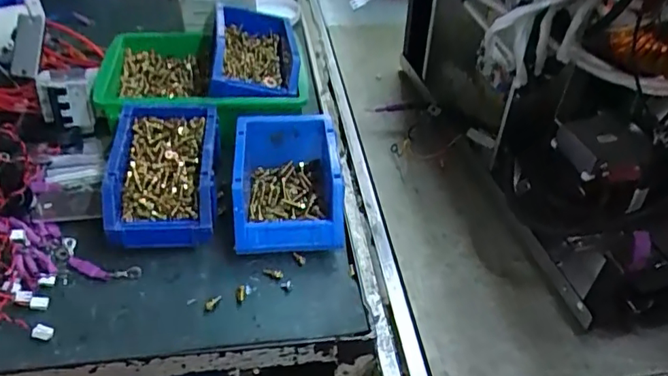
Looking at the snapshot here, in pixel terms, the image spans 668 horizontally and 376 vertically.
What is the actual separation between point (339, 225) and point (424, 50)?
0.416 metres

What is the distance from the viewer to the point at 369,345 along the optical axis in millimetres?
486

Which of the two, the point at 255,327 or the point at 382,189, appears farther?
the point at 382,189

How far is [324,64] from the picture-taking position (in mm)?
947

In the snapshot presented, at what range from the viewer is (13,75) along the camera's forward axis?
643mm

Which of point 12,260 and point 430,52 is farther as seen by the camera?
point 430,52

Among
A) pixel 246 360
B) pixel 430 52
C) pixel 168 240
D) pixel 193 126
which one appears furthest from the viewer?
pixel 430 52

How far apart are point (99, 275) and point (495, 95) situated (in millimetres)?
542

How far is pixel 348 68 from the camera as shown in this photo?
0.935 meters

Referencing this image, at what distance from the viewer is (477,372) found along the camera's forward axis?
48.2 centimetres

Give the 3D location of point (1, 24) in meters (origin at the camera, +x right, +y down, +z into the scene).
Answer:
(-0.414, -0.203, 0.663)

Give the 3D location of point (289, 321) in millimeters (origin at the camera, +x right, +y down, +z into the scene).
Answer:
(-41, 123, 493)

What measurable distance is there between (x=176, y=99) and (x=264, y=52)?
232 mm

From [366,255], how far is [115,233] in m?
0.260

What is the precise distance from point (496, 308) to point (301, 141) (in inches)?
11.35

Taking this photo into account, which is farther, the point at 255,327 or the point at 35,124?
the point at 35,124

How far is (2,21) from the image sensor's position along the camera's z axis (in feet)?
2.151

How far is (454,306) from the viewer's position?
53.9 centimetres

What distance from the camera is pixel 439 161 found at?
712mm

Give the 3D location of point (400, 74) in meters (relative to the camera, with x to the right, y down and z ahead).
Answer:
(0.112, -0.190, 0.897)

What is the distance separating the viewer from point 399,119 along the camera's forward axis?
762 millimetres

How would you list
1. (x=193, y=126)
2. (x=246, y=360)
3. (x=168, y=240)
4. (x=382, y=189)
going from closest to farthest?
(x=246, y=360), (x=168, y=240), (x=193, y=126), (x=382, y=189)

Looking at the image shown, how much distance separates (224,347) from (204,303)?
0.170 feet
